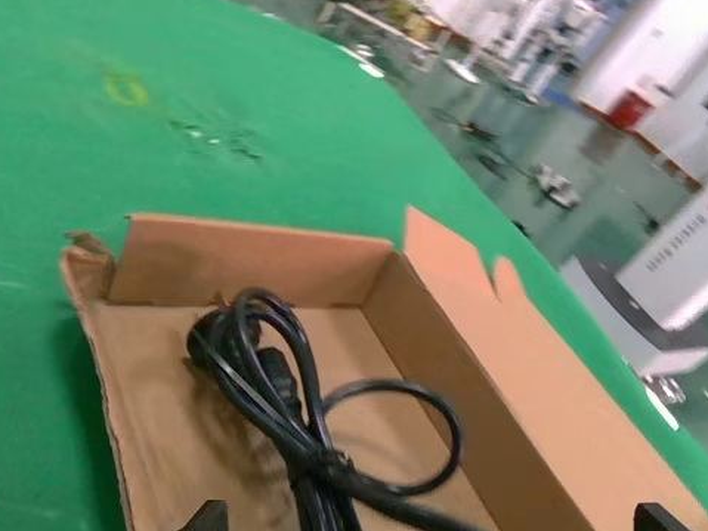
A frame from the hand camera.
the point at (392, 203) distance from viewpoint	57 cm
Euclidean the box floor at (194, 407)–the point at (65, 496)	7 cm
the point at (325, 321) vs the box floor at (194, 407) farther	The point at (325, 321)
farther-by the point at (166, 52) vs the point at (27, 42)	11 cm
